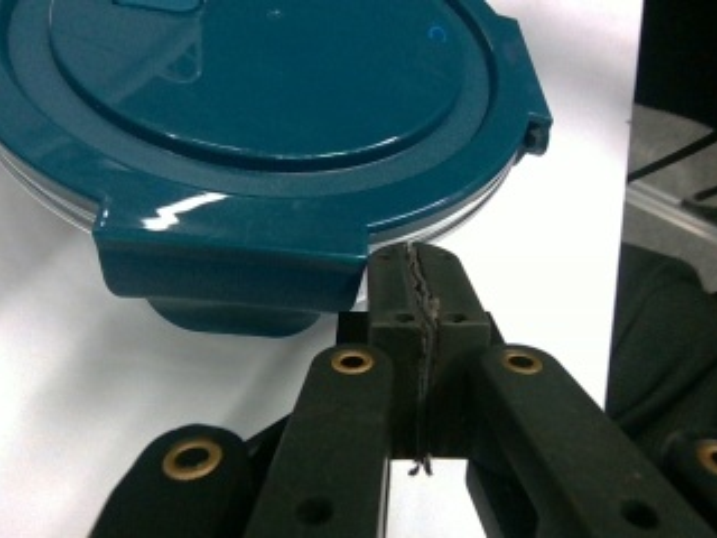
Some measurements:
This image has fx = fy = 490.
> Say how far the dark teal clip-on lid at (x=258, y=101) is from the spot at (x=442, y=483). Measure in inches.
4.5 in.
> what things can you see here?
a round container with a teal lid, a white table and a black robot gripper.
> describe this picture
a black gripper with its jaws closed is right by the edge of a round, teal-lidded container on a white table, with some dark fabric and a grey floor off to the right.
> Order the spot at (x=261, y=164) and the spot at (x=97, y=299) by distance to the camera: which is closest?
The spot at (x=261, y=164).
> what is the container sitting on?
a white table
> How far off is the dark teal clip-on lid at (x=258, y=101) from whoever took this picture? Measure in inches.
4.4 in.
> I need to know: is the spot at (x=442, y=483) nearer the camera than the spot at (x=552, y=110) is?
Yes.
